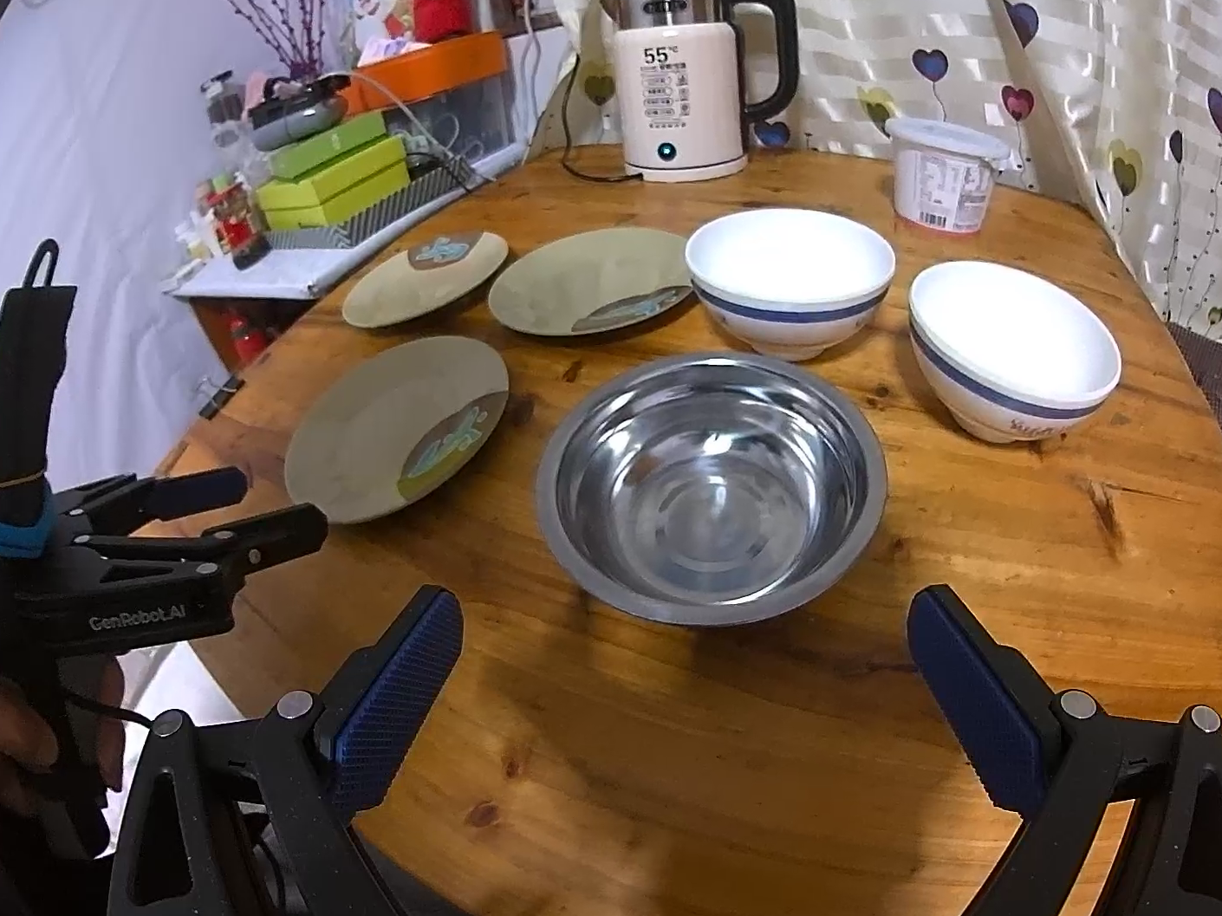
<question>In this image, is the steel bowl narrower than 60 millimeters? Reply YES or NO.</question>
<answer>NO</answer>
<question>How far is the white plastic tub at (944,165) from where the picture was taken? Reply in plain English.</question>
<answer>The estimated depth of the white plastic tub at (944,165) from the camera is 363 millimeters.</answer>
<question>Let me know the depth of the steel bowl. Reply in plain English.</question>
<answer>The camera sees the steel bowl at a depth of 231 millimeters.</answer>
